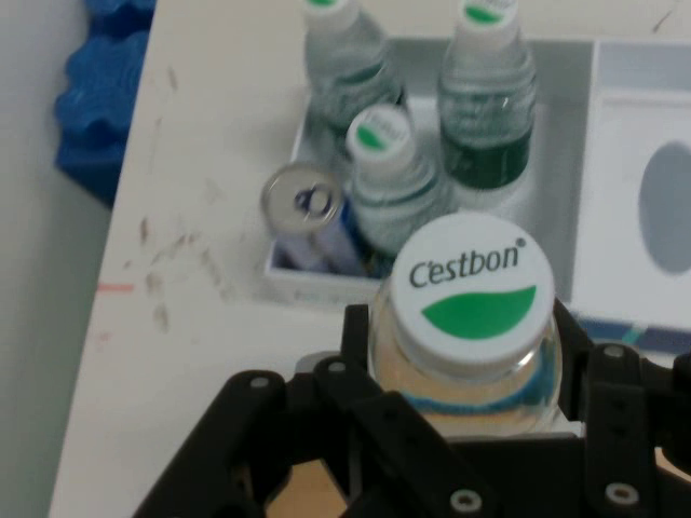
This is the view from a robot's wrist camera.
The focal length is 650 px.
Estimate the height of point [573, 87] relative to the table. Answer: 1.2 inches.
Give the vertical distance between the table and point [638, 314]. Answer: 3.0 inches.
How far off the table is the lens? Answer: 18.0 inches.
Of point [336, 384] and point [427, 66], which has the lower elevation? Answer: Point [427, 66].
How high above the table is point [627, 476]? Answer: 13.8 inches.
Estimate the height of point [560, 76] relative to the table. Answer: 1.7 inches.
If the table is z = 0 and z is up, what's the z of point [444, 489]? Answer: 14.1 inches.
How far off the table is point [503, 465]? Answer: 13.3 inches.
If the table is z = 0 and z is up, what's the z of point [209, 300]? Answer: 0.0 inches.
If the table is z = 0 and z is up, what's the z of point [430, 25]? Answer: 0.0 inches.
